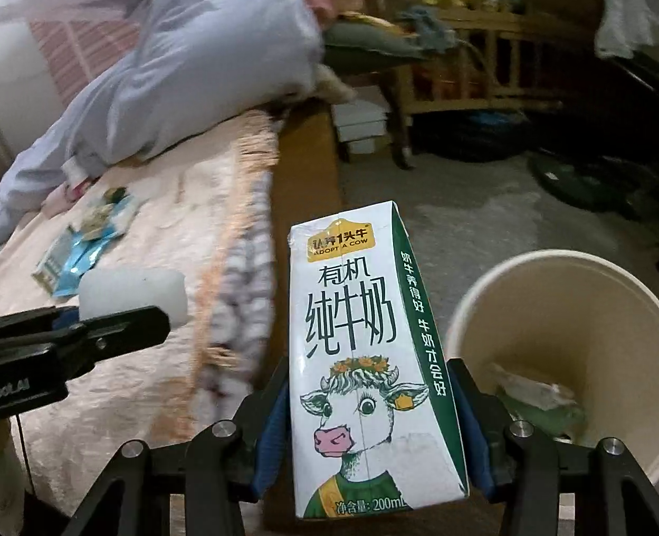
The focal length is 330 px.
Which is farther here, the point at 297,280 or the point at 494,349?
the point at 494,349

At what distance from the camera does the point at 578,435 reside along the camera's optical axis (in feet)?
1.008

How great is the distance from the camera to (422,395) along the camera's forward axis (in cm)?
7.8

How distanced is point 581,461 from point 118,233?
18.16 inches

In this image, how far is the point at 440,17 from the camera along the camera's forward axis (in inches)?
26.04

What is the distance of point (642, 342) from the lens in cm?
22.0

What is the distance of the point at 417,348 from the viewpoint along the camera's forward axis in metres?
0.087

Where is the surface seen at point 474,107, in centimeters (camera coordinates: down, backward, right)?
(-51.5, -86.9, 44.2)

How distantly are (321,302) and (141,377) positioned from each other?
0.560 ft

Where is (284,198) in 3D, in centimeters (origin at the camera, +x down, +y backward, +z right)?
(-6.4, -29.5, -4.2)

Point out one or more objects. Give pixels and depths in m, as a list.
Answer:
- wooden rack (468,40): 0.708 m
- beige paper bucket (627,331): 0.244 m
- concrete floor (468,204): 0.868 m

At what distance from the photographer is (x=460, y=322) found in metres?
0.257

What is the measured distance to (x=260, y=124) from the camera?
1.246 ft

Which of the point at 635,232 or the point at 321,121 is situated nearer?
the point at 321,121

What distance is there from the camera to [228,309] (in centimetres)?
19.5

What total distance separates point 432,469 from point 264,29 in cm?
43.6

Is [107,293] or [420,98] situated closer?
[107,293]

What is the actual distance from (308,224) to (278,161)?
24.6cm
